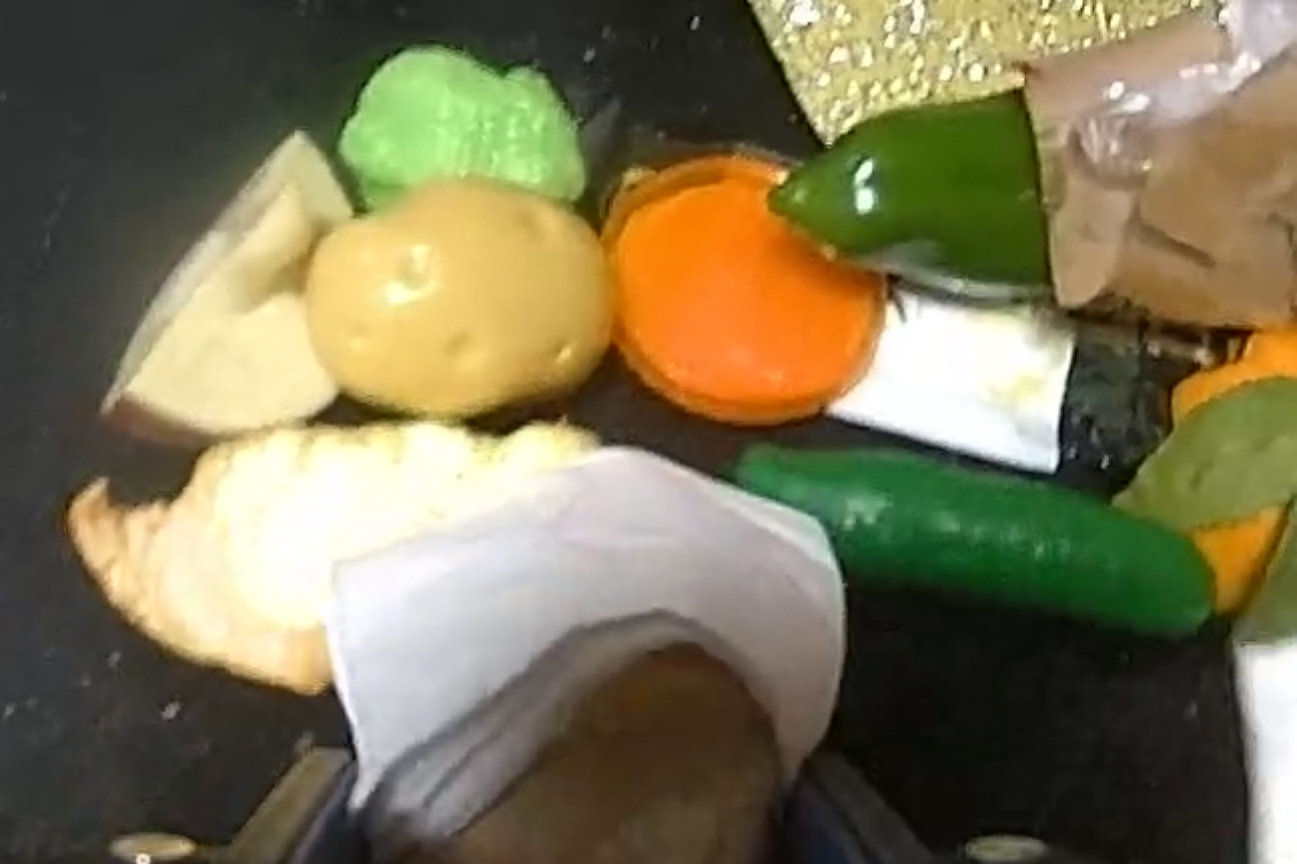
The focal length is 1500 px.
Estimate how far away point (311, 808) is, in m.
0.129
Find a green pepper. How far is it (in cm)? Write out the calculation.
Position in the image: (935, 193)
Endpoints: (893, 110), (918, 277)
Size in pixels = sqrt((918 - 893)^2 + (277 - 110)^2) = 169 px
True size ≈ 2.5 cm
Depth = focal length * true size / size in pixels = 1500 * 2.5 / 169 = 22.2 cm
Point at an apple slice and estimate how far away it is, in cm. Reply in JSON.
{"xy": [223, 357], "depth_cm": 20.6}
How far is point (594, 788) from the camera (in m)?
0.132
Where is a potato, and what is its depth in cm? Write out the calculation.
Position in the image: (456, 303)
Endpoints: (306, 311), (610, 284)
Size in pixels = sqrt((610 - 306)^2 + (311 - 284)^2) = 305 px
True size ≈ 4.3 cm
Depth = focal length * true size / size in pixels = 1500 * 4.3 / 305 = 21.1 cm
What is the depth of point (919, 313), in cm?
23.9
